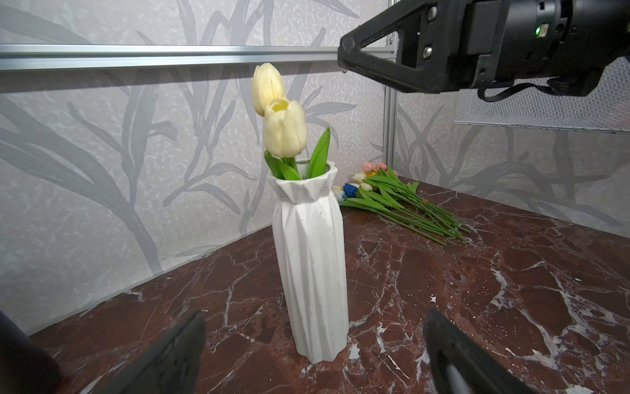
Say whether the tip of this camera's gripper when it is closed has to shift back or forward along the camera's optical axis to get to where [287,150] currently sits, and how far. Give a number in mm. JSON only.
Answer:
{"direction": "forward", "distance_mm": 78}

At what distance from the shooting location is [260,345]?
1.058 feet

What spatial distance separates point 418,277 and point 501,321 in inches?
4.78

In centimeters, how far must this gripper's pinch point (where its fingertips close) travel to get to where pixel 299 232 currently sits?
12.6

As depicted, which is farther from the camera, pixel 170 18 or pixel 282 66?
pixel 282 66

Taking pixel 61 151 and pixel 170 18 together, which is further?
pixel 170 18

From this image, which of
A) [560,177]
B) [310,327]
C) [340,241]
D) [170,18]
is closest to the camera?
[340,241]

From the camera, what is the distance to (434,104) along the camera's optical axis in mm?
709

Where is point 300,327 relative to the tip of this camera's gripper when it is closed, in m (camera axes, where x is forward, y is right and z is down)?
(0.180, -0.016, 0.101)

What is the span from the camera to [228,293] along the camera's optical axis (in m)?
0.413

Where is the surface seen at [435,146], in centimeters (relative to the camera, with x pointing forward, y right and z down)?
(74.3, 40.9, -15.5)

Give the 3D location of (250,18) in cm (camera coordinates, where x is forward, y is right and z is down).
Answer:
(49.1, -14.2, -37.0)

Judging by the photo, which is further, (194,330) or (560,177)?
(560,177)

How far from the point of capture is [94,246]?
43.1 centimetres

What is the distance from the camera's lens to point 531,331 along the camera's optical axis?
0.302 metres

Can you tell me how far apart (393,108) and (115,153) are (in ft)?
2.639

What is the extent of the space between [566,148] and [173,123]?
87.9 centimetres

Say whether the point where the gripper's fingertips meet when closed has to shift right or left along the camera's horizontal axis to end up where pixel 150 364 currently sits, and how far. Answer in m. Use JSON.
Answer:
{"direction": "left", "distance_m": 0.048}

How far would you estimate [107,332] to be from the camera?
364mm

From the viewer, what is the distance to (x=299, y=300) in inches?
9.86

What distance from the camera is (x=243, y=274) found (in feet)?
1.484

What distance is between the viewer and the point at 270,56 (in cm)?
50.1

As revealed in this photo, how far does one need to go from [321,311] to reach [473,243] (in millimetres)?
394

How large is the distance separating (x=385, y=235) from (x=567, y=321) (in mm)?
293

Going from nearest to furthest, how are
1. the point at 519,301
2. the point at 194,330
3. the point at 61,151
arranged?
1. the point at 194,330
2. the point at 519,301
3. the point at 61,151

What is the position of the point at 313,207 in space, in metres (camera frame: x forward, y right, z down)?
(0.214, -0.001, 0.010)

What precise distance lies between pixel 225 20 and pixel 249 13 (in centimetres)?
5.8
